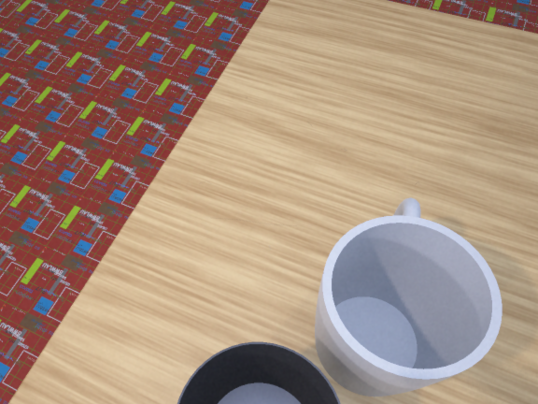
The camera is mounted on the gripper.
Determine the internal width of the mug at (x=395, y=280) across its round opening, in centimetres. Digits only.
7.9
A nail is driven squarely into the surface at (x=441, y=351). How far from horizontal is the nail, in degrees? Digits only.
4
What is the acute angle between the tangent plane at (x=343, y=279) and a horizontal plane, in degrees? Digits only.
86
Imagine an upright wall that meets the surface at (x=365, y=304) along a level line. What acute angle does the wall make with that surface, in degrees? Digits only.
90
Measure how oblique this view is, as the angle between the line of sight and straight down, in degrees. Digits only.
32
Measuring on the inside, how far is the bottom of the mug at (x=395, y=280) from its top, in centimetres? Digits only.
10.0
